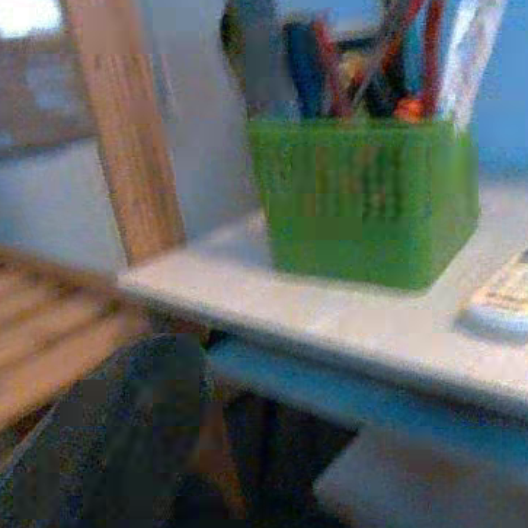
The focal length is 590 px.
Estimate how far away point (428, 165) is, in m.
0.399
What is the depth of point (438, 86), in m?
0.405
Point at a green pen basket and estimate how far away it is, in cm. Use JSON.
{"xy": [360, 194], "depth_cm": 41.8}
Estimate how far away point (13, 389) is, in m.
0.491
